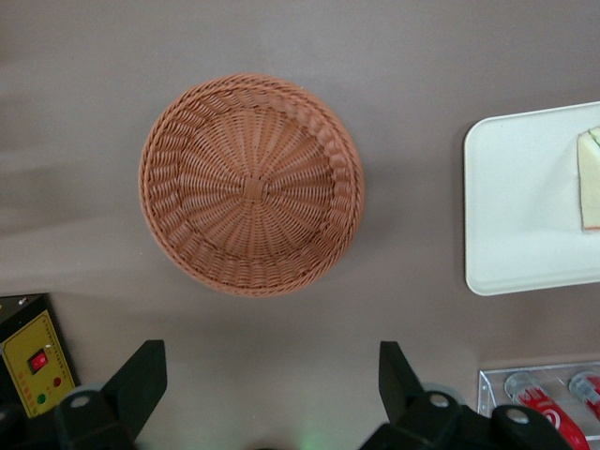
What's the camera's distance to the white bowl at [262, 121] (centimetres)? White bowl not found
